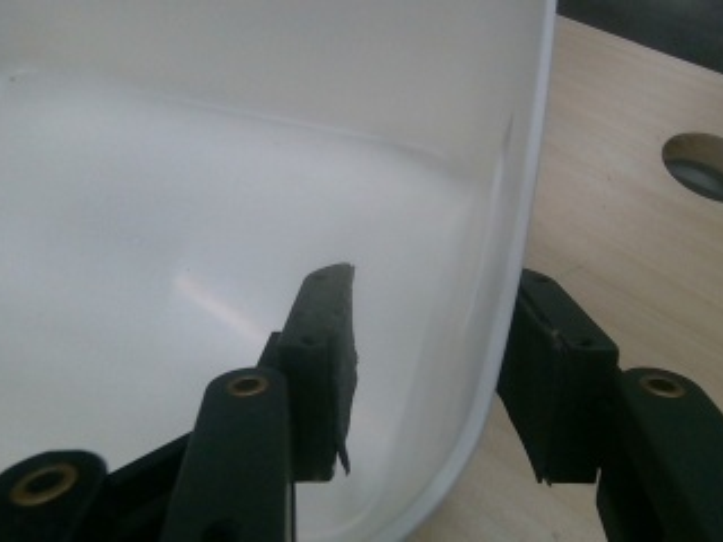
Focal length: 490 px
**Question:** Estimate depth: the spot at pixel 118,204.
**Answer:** About 0.217 m.

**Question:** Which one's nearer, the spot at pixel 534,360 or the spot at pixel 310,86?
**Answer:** The spot at pixel 534,360.

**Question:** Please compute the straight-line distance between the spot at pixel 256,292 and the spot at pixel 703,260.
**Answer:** About 0.189 m.

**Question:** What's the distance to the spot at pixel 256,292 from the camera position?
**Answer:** About 0.192 m.

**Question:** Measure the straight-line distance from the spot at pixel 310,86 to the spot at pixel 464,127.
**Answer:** About 0.073 m.

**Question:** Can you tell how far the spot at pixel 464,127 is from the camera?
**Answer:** About 0.205 m.

